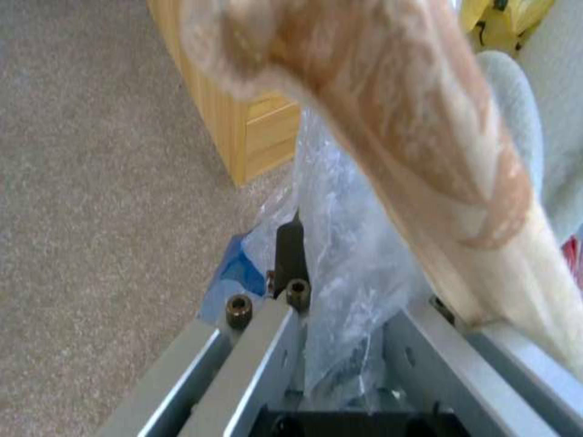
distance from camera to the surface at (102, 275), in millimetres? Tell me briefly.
The camera is separated from the surface at (102, 275) by 363 mm.

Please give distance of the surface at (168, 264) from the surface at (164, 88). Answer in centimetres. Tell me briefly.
The straight-line distance between the surface at (168, 264) and the surface at (164, 88) is 26.6 cm.

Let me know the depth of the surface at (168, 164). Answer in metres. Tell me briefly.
Seen from the camera, the surface at (168, 164) lies at a depth of 0.446 m.

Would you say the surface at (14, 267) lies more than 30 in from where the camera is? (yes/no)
no

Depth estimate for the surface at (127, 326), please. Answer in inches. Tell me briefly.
From the viewpoint of this photo, the surface at (127, 326) is 13.4 in away.

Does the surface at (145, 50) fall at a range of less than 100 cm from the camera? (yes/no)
yes

